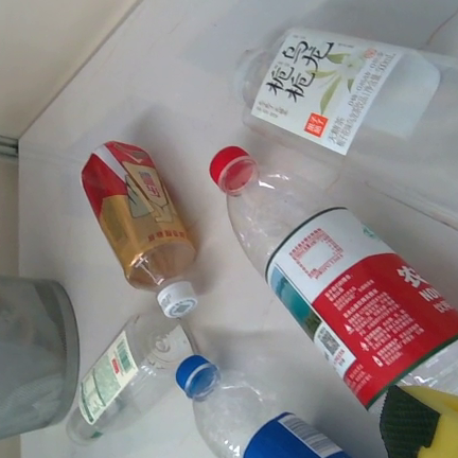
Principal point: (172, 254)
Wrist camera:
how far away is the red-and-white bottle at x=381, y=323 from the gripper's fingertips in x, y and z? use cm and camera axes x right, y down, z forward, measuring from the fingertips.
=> (9.5, -0.1, 9.8)
